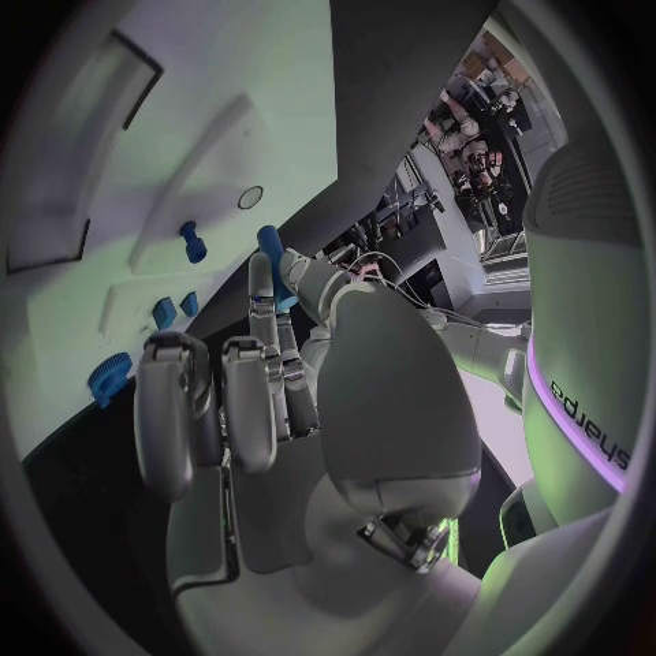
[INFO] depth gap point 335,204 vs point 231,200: 20.1 cm
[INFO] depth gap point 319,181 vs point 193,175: 11.4 cm
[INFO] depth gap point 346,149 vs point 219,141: 10.4 cm
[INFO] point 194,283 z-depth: 16.2 cm
